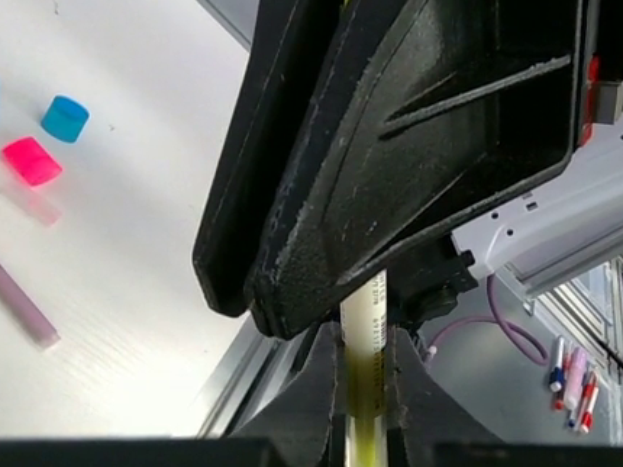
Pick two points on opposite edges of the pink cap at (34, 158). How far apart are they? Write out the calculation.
Real size: about 2.5 cm
Opposite edges: (17, 174), (44, 149)
Apparent size = sqrt((44 - 17)^2 + (174 - 149)^2) = 37 px
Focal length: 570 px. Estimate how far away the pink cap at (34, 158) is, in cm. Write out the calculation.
Distance from the camera = focal length * real size / apparent size = 570 * 2.5 / 37 = 38.5 cm
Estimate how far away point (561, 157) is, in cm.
12.3
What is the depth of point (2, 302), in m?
0.353
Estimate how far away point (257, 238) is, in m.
0.102
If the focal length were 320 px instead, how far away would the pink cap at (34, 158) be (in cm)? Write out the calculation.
Distance from the camera = focal length * real size / apparent size = 320 * 2.5 / 37 = 21.6 cm
